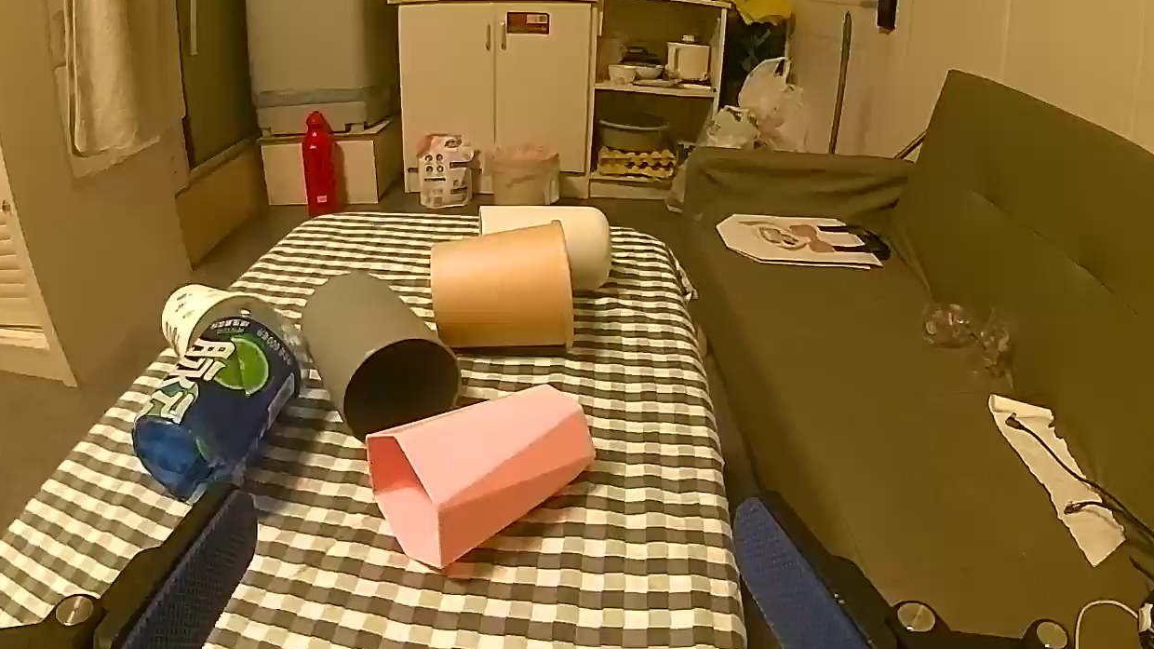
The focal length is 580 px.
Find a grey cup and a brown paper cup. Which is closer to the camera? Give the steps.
Grey cup: pixel (366, 339), depth: about 29.4 cm
Brown paper cup: pixel (500, 289), depth: about 36.1 cm
Comparison: 29.4 < 36.1
Answer: grey cup
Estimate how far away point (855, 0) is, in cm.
133.0
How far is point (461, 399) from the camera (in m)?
0.35
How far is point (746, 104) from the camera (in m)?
1.91
